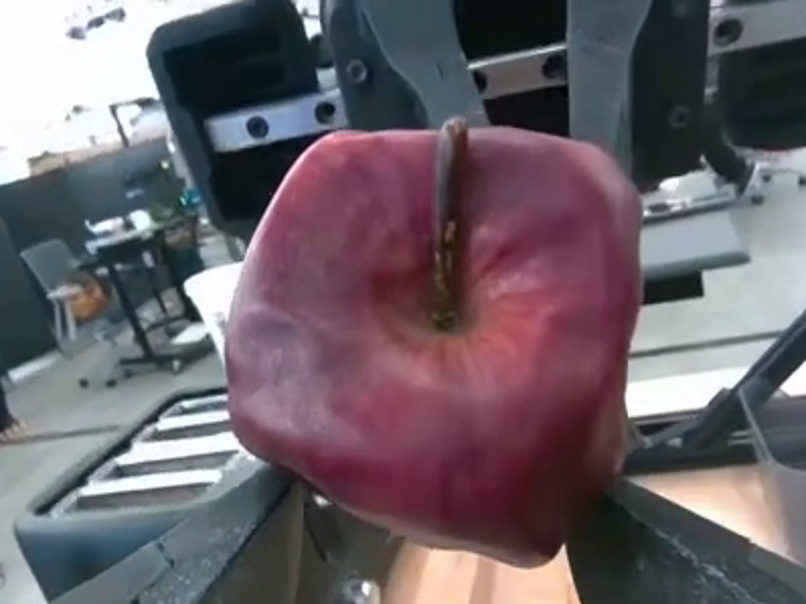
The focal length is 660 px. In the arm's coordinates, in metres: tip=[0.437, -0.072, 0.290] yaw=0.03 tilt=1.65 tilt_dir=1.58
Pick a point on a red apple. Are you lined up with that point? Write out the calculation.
Red apple: at (428, 333)
Going straight down, the gripper lands at: (434, 485)
Offset right in the picture ~ 0.005 m
Offset up in the picture ~ -0.014 m (measured in the arm's xy plane; from this camera angle, the point appears above the landing spot)
Picture right, in the arm's axes = (cos(yaw), sin(yaw)) = (cos(0.03), sin(0.03)) = (1.000, 0.030)
Picture up, in the arm's axes = (-sin(yaw), cos(yaw)) = (-0.030, 1.000)
Move = offset right * picture right + offset up * picture up = 0.005 * (1.000, 0.030) + (-0.014) * (-0.030, 1.000) = (0.005, -0.014) m
New position = tip + move = (0.437, -0.072) + (0.005, -0.014) = (0.442, -0.086) m
Distance to move = sqrt(0.005**2 + (-0.014)**2) = 0.015 m
Lined up (within 0.02 m)? 0.015 < 0.02, so yes
